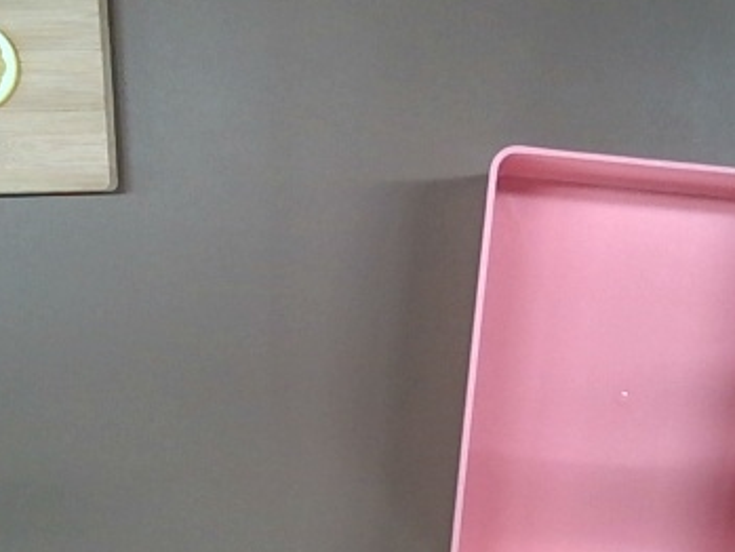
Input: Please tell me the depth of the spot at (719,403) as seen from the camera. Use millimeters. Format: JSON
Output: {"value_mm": 570}
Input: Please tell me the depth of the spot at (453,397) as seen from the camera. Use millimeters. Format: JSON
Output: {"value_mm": 579}
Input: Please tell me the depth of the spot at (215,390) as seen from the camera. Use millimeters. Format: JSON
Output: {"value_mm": 588}
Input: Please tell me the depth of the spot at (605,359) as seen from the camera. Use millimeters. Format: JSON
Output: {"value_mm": 572}
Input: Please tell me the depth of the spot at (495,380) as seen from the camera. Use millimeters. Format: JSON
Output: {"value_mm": 576}
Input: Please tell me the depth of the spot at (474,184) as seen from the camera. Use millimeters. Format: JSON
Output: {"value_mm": 568}
